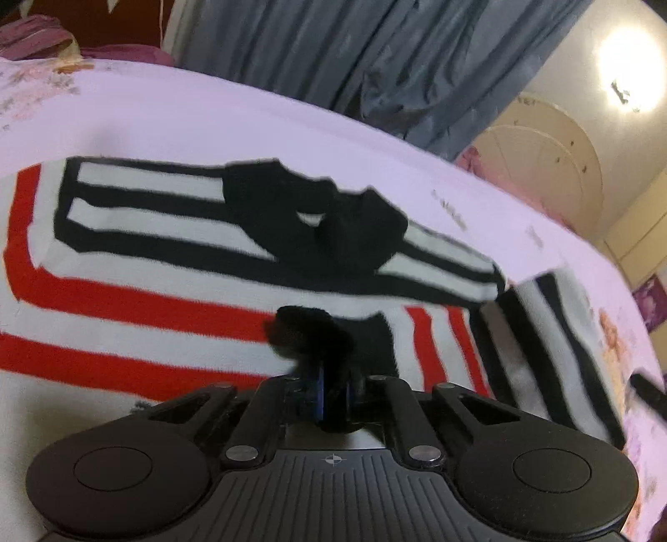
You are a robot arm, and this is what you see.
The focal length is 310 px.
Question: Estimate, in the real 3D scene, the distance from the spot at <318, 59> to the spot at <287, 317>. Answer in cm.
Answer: 131.5 cm

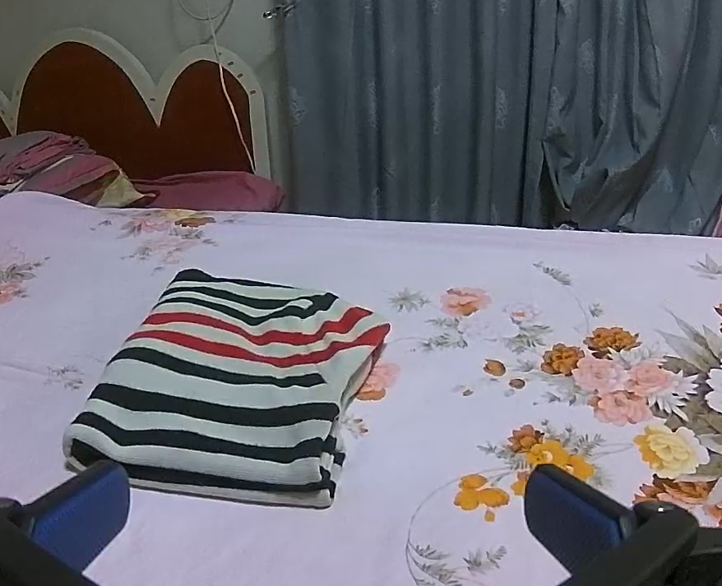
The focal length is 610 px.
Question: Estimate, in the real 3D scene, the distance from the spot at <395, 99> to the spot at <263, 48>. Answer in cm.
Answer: 46.7 cm

